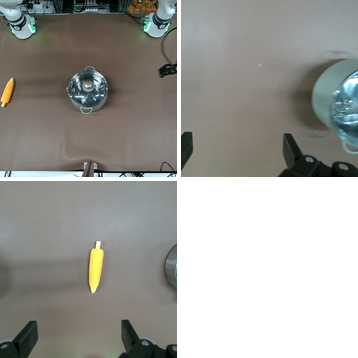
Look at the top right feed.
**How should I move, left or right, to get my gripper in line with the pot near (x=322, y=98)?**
right

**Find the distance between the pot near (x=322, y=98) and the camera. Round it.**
0.46m

